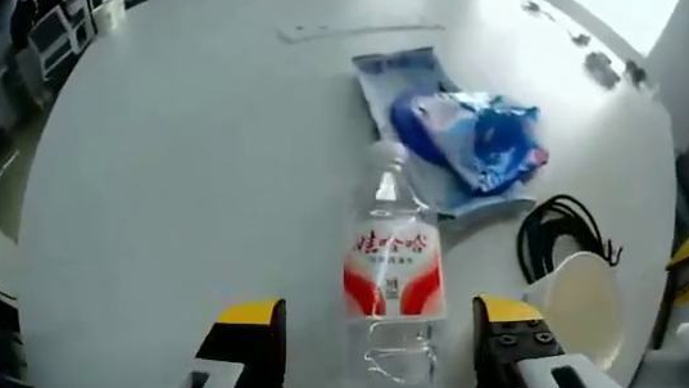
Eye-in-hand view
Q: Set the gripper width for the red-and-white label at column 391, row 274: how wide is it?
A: 4.7cm
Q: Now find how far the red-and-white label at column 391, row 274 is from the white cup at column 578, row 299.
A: 11.3cm
